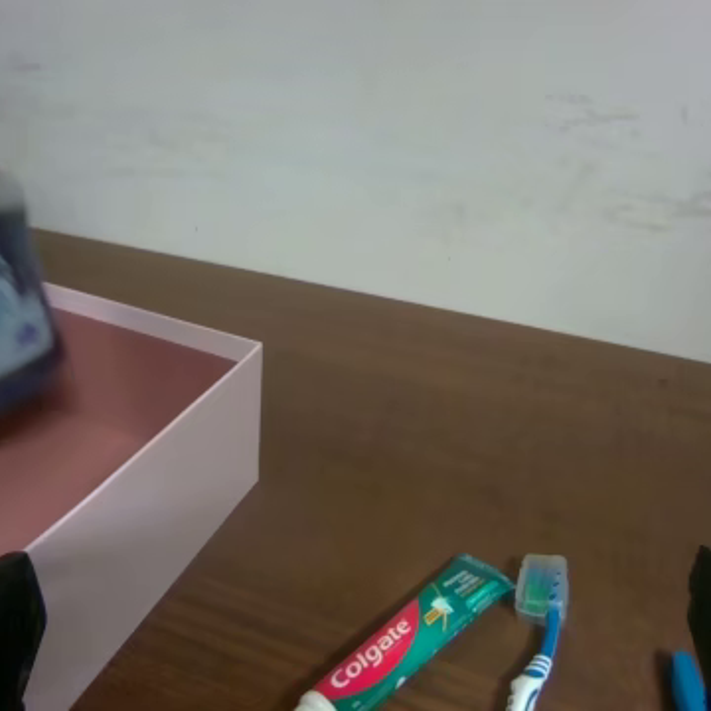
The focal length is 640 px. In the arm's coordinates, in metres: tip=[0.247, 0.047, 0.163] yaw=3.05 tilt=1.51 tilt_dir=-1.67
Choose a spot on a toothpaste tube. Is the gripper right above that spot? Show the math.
Toothpaste tube: at (362, 682)
Spot straight below the gripper: below the picture
Gap right in the picture: about 0.020 m
Gap up in the picture: about 0.097 m
Picture right, in the arm's axes = (cos(yaw), sin(yaw)) = (cos(3.05), sin(3.05)) = (-0.996, 0.091)
Picture up, in the arm's axes = (-sin(yaw), cos(yaw)) = (-0.091, -0.996)
Move = gap right * picture right + gap up * picture up = 0.020 * (-0.996, 0.091) + 0.097 * (-0.091, -0.996) = (-0.029, -0.095) m
Goal = tip + move = (0.247, 0.047) + (-0.029, -0.095) = (0.218, -0.048) m
Length of the move = sqrt((-0.029)^2 + (-0.095)^2) = 0.099 m
Lined up (within 0.02 m)? 0.099 >= 0.02, so no
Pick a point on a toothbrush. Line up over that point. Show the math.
Toothbrush: at (542, 593)
Spot straight below the gripper: below the picture
Gap right in the picture: about 0.109 m
Gap up in the picture: about 0.151 m
Picture right, in the arm's axes = (cos(yaw), sin(yaw)) = (cos(3.05), sin(3.05)) = (-0.996, 0.091)
Picture up, in the arm's axes = (-sin(yaw), cos(yaw)) = (-0.091, -0.996)
Move = gap right * picture right + gap up * picture up = 0.109 * (-0.996, 0.091) + 0.151 * (-0.091, -0.996) = (-0.122, -0.140) m
Goal = tip + move = (0.247, 0.047) + (-0.122, -0.140) = (0.125, -0.093) m
Length of the move = sqrt((-0.122)^2 + (-0.140)^2) = 0.186 m
Lined up to begin with (within 0.02 m)? 0.186 >= 0.02, so no
